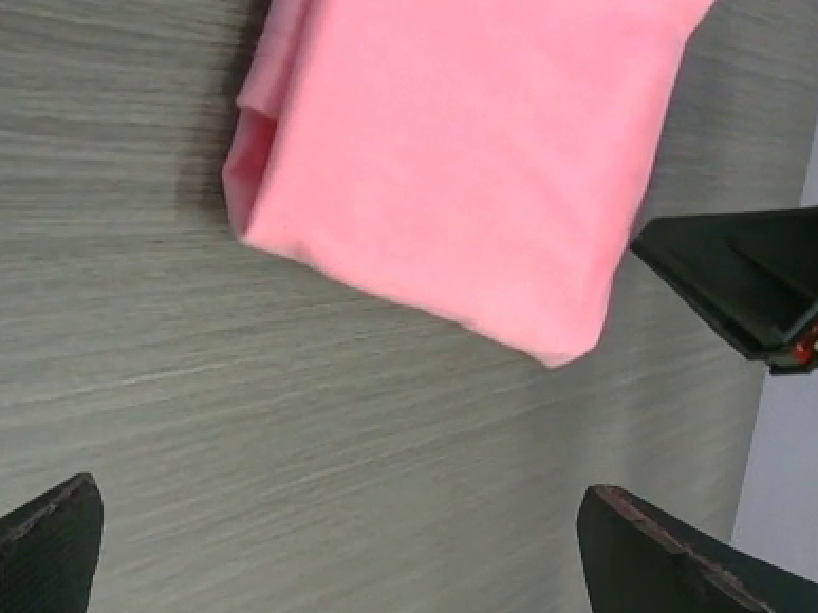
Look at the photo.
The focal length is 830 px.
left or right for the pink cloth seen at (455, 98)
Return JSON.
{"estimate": "right"}
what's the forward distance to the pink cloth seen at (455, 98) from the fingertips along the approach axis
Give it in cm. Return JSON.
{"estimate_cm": 19.2}
